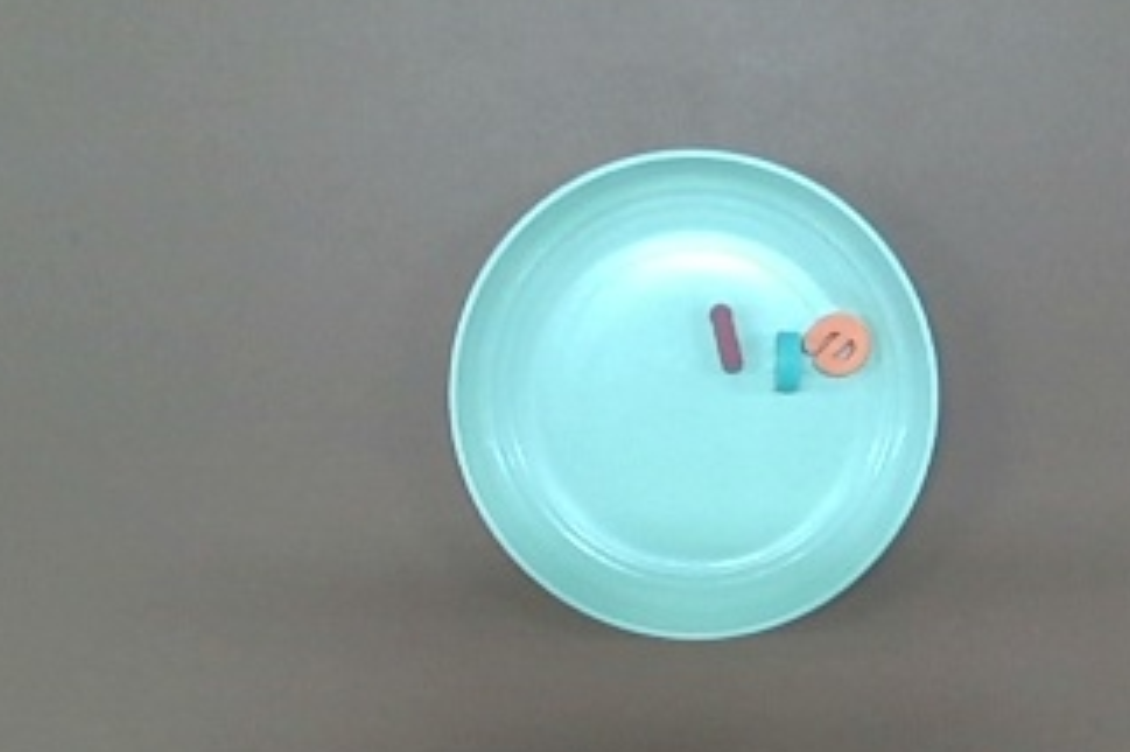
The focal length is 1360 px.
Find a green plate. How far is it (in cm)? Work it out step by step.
Position in the image: (599, 449)
Endpoints: (449, 395), (939, 395)
Size in pixels = 939 - 449 = 490 px
True size ≈ 19.8 cm
Distance = focal length * true size / size in pixels = 1360 * 19.8 / 490 = 55.0 cm
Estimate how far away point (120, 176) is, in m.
0.56
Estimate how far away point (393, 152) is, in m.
0.55
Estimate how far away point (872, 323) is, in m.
0.55
